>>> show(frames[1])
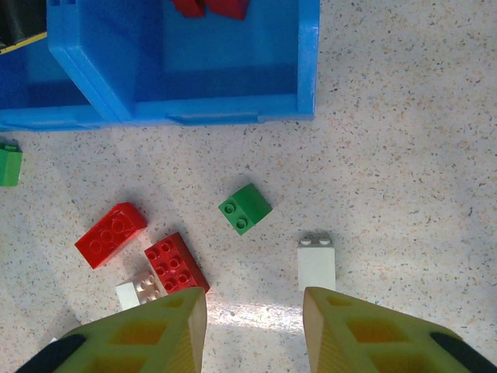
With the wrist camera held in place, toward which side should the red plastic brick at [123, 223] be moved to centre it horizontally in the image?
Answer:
right
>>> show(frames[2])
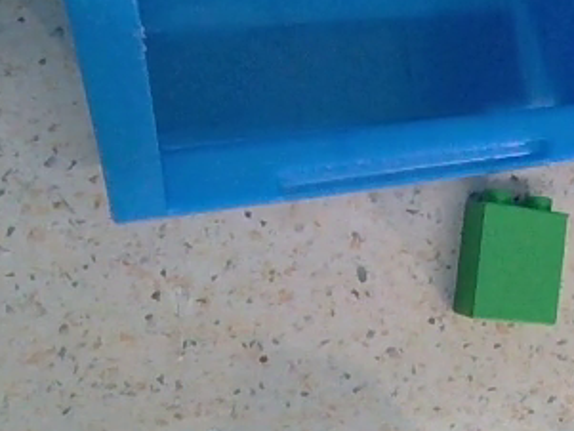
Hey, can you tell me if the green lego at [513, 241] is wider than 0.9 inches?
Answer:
yep
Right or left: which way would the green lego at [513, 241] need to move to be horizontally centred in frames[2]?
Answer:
left
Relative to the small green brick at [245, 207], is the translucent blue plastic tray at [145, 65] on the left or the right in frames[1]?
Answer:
left
